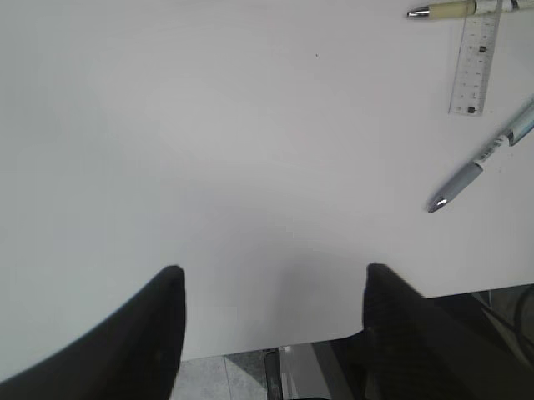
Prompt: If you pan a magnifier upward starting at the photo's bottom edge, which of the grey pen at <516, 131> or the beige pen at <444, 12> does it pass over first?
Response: the grey pen

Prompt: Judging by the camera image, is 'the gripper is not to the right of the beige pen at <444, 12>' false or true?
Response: true

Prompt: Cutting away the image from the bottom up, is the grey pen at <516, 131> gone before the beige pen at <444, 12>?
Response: yes

